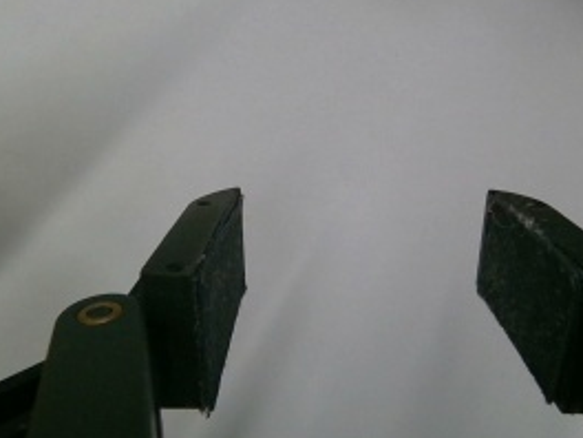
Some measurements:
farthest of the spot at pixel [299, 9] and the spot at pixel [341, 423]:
the spot at pixel [299, 9]
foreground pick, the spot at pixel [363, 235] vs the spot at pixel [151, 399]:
the spot at pixel [151, 399]
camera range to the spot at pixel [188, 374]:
7.5 cm
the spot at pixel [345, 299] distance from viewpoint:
17.5 cm
